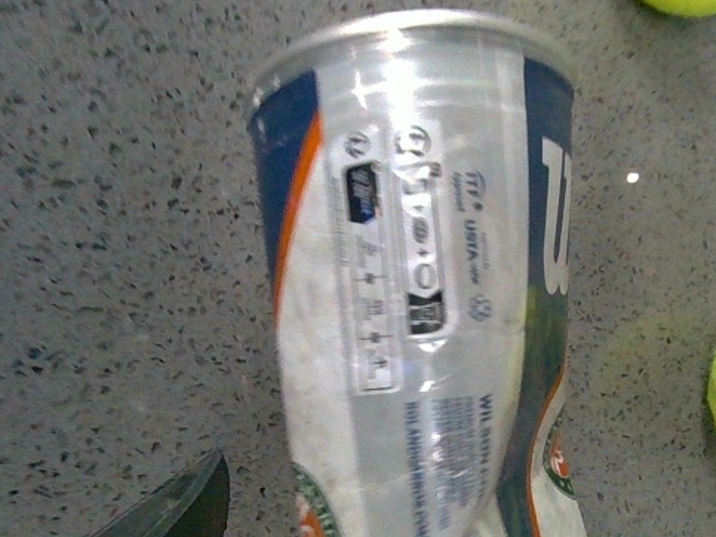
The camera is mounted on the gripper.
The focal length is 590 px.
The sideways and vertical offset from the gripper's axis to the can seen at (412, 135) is 0.9 cm left and 5.1 cm up.
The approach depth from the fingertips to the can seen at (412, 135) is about 2.2 cm.
